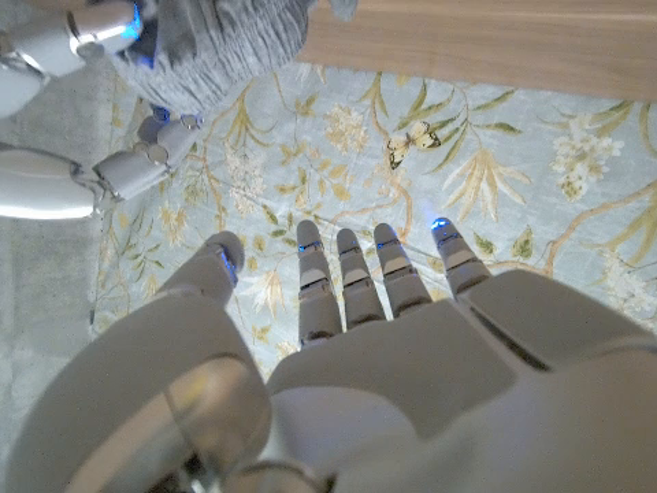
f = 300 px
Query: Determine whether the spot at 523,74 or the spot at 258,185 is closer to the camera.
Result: The spot at 523,74.
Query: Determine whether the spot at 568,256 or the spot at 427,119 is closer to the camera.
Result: The spot at 568,256.
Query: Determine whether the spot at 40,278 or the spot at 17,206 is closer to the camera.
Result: The spot at 17,206.
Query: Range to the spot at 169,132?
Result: 9.3 inches.
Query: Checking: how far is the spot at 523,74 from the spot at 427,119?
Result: 5.2 inches.
